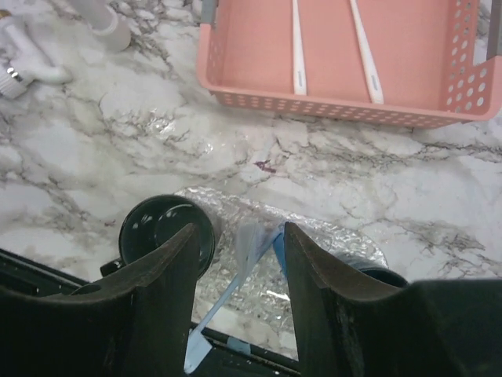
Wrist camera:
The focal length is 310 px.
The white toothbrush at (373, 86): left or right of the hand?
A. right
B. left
A. right
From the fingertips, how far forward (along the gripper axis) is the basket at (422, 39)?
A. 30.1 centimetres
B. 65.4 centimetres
A. 30.1 centimetres
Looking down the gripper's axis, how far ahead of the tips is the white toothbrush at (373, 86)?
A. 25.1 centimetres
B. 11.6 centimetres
A. 25.1 centimetres
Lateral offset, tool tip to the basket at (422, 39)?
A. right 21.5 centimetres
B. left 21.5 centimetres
A. right 21.5 centimetres
